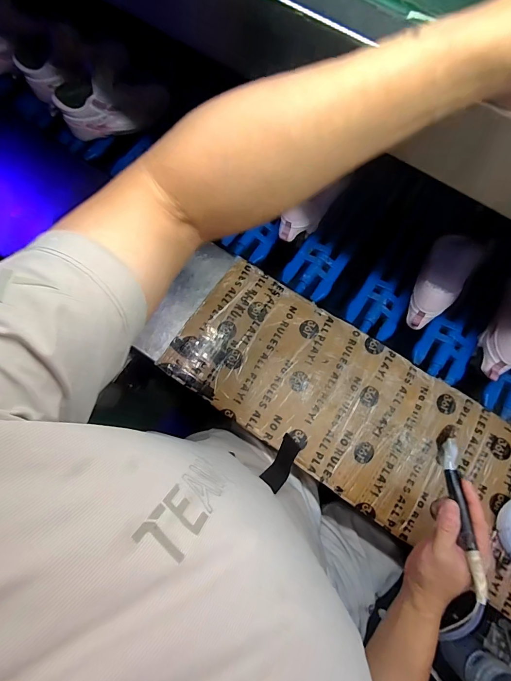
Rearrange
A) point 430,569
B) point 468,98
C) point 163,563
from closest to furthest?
point 163,563
point 468,98
point 430,569

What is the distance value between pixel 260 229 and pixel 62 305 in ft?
1.802

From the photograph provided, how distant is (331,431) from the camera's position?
0.553 meters

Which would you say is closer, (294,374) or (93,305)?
(93,305)

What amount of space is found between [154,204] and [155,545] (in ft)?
0.675

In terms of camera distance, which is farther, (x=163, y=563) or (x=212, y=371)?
(x=212, y=371)

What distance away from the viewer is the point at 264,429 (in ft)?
1.812

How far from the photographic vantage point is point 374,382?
57.0cm

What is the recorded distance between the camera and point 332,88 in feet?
0.693

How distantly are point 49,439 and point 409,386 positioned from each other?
21.23 inches

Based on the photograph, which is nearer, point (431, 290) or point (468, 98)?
point (468, 98)

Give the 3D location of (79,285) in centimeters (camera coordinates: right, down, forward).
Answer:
(-9.7, -3.0, 19.0)

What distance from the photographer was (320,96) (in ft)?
0.699

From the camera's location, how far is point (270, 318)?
0.596 meters

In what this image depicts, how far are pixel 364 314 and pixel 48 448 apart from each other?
0.573m

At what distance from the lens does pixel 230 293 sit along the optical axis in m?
0.611

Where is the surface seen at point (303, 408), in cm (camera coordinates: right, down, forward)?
(7.9, 11.0, 56.1)

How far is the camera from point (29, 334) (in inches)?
6.74

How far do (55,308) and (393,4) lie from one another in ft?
1.097

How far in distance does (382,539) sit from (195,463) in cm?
55.9

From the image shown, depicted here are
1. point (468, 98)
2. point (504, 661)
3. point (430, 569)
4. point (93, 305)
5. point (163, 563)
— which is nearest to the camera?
point (163, 563)

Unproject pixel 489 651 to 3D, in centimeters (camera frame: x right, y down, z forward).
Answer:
(36.5, 48.5, 53.8)

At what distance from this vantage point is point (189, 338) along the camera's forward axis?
23.10 inches
